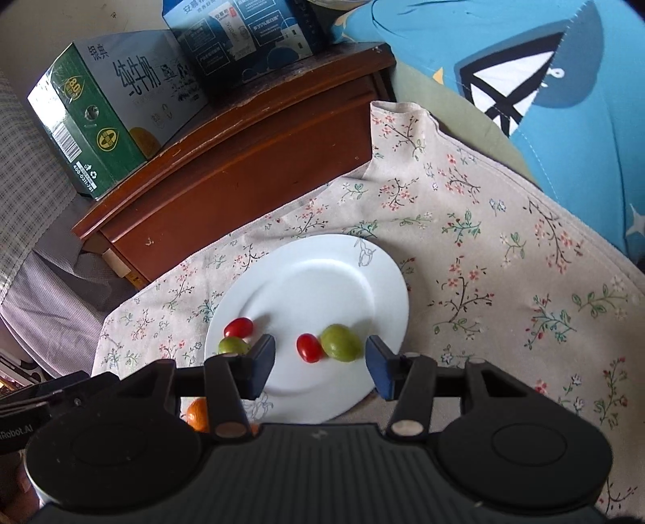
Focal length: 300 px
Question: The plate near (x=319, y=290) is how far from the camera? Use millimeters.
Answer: About 295 millimeters from the camera.

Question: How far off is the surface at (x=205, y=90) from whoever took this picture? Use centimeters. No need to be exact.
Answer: The depth is 50 centimeters.

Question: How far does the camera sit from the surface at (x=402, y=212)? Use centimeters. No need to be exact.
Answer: It's 32 centimeters away.

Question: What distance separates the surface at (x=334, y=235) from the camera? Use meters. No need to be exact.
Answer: The surface at (x=334, y=235) sits about 0.32 meters away.

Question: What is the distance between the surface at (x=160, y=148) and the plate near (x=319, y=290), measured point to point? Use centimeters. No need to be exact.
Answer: I get 28 centimeters.

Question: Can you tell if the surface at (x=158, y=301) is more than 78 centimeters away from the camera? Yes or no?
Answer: no

